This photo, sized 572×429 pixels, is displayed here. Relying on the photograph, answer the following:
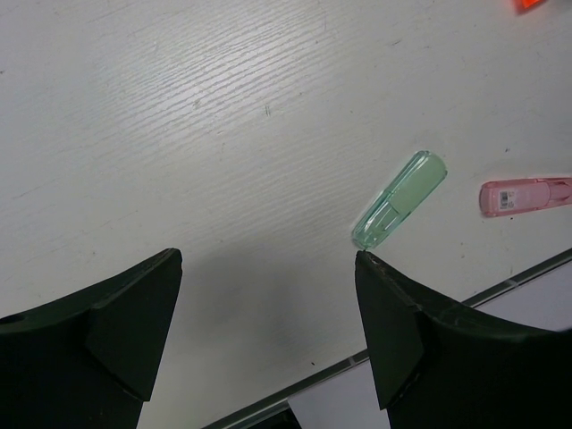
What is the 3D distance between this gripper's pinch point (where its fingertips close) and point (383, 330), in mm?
59

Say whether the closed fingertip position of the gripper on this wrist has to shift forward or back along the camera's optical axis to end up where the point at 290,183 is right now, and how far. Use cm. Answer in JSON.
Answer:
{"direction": "forward", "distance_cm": 10.6}

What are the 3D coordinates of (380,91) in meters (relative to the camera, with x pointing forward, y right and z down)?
(0.251, 0.073, -0.091)

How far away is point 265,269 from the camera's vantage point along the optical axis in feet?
0.867

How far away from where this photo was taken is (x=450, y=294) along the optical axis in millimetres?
285

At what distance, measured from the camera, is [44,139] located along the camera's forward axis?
23.3cm

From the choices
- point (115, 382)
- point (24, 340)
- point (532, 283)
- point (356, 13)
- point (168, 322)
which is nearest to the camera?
point (24, 340)

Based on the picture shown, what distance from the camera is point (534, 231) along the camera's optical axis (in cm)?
28.3

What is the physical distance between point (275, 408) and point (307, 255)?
13.2cm

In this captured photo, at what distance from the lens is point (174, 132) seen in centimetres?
24.1

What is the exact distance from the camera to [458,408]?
6.6 centimetres

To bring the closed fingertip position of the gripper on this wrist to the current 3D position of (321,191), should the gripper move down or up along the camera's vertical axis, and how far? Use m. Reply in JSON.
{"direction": "up", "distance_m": 0.036}

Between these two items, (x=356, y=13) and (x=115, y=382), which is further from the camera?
(x=356, y=13)

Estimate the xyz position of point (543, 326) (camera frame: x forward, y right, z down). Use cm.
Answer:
(29.6, 22.6, 9.3)

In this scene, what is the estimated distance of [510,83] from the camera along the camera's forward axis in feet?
0.854

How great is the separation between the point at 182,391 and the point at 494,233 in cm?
27.8

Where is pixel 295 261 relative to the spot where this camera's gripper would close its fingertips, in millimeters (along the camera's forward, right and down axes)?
(116, 18, 16)

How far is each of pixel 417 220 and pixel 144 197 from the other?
0.670 feet

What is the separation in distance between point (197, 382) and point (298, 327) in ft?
0.294

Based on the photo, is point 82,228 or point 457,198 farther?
point 457,198

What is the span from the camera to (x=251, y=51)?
23.7cm

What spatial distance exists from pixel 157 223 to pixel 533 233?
29.6cm

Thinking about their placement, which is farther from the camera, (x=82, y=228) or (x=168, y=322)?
(x=82, y=228)

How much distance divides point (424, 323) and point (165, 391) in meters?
0.256

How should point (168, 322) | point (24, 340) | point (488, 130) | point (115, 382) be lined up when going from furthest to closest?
point (488, 130), point (168, 322), point (115, 382), point (24, 340)

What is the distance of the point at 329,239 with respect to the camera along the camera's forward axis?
0.871ft

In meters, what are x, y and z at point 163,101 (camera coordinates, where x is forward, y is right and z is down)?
(0.237, -0.079, -0.079)
